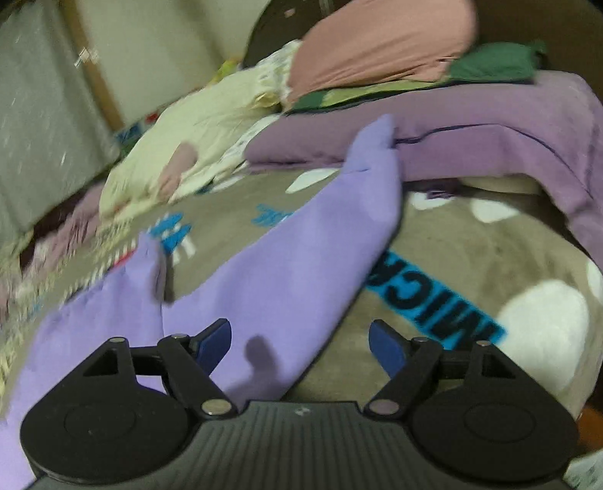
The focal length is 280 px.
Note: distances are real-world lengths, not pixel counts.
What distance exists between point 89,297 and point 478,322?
0.495 metres

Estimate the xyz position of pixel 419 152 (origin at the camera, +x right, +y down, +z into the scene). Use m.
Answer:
(0.105, -0.083, 0.231)

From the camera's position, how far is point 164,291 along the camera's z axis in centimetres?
28.4

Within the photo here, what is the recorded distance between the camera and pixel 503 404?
0.153 ft

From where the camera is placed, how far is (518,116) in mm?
156

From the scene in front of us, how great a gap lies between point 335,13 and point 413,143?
1.882 ft

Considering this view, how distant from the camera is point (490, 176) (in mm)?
172

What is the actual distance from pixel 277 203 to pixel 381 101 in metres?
0.193

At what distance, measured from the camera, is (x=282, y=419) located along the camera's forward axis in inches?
2.02

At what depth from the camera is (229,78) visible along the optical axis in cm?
84.1

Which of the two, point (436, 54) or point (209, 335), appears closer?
point (209, 335)

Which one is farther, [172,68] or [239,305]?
[172,68]

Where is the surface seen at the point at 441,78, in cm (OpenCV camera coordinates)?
(16.8, -20.2, 27.2)

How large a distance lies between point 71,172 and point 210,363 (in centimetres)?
177.8

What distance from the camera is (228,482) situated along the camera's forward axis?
0.033 m

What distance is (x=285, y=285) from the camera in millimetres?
197

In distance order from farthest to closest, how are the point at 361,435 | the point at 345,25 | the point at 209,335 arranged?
the point at 345,25, the point at 209,335, the point at 361,435

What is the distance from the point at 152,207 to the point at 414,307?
2.568 feet

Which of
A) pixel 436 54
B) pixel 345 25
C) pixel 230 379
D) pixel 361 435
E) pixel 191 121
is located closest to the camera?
pixel 361 435

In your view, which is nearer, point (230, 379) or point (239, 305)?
point (230, 379)

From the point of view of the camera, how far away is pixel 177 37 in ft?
4.447

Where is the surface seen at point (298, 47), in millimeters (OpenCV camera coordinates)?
(-8, -582, 698)

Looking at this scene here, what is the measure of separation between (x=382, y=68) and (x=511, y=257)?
350mm
